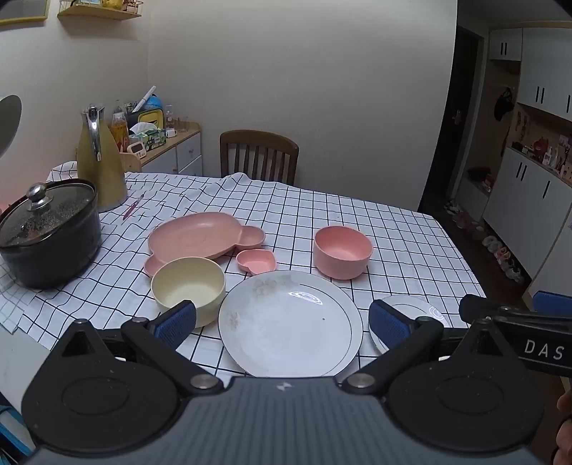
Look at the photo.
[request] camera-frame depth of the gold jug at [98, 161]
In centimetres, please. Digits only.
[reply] 54.4
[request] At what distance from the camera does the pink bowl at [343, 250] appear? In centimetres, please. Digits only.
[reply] 54.1
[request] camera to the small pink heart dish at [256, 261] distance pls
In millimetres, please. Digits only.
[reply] 504
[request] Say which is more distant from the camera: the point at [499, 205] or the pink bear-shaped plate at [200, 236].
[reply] point at [499, 205]
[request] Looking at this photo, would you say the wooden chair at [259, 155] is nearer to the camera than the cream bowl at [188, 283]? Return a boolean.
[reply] false
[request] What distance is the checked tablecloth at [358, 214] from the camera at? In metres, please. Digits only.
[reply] 0.707
